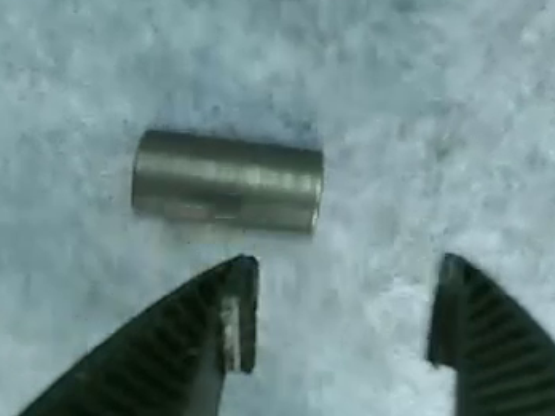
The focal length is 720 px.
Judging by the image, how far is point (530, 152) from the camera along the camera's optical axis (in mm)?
141

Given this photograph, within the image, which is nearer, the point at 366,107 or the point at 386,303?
the point at 366,107

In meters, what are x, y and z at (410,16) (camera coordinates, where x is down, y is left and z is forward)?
(-0.035, -0.024, 0.129)

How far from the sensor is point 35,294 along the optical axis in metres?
0.168

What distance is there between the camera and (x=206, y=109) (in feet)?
0.463

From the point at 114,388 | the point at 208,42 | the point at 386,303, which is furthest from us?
the point at 386,303

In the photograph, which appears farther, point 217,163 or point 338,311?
point 338,311

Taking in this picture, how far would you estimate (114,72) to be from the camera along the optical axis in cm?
13.8

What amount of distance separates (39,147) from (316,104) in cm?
5.7

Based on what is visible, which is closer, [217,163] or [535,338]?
[535,338]

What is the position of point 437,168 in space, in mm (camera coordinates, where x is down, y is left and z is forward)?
(-8, -33, 145)

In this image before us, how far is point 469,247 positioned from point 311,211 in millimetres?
37

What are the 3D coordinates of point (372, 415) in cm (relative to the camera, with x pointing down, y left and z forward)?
(5.0, -2.3, 18.1)

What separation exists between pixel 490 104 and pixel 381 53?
0.94 inches

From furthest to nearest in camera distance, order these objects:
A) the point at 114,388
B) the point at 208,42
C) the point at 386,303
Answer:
the point at 386,303, the point at 208,42, the point at 114,388

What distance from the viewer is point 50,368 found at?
0.179 metres

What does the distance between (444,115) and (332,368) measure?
6.9cm

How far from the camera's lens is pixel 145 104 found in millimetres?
141

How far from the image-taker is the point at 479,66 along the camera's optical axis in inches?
5.23

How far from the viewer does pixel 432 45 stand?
0.431 feet

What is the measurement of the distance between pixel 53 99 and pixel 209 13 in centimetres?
3.6

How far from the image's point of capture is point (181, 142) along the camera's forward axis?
14.2 centimetres
